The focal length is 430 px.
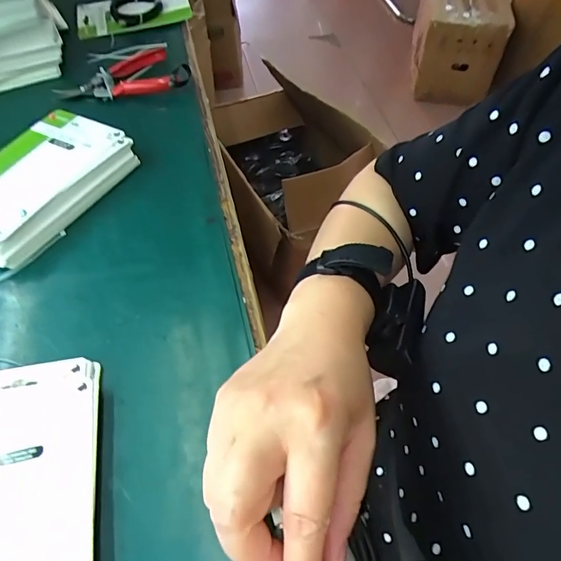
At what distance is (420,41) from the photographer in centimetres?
186.8

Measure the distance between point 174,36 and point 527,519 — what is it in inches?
28.04

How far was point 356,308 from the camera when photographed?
253 millimetres

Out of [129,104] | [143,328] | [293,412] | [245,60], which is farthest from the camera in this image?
[245,60]

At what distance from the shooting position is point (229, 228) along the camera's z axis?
1.434ft

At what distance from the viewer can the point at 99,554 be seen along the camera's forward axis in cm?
27.4

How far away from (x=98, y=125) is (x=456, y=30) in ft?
5.792

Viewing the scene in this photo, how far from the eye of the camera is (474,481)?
211mm

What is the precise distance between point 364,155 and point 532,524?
0.943m

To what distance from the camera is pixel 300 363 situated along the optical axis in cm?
21.6

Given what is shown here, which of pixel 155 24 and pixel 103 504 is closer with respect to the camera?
pixel 103 504

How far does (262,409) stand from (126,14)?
0.689 meters

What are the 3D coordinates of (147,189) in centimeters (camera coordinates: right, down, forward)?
(-14.6, -10.0, 47.1)

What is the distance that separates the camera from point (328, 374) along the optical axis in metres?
0.208

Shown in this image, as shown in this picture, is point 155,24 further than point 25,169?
Yes

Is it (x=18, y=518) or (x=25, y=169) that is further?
(x=25, y=169)

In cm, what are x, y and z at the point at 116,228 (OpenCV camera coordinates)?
(-16.5, -5.2, 43.0)

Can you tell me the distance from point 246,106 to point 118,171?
3.412 feet

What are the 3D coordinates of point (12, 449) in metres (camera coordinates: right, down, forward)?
(-0.189, 0.119, 0.301)

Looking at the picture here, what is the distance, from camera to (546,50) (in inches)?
68.60

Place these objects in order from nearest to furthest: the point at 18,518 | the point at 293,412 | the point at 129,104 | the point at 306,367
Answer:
the point at 293,412, the point at 306,367, the point at 18,518, the point at 129,104

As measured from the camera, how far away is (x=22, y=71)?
0.560 metres

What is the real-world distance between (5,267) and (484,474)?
41.5cm
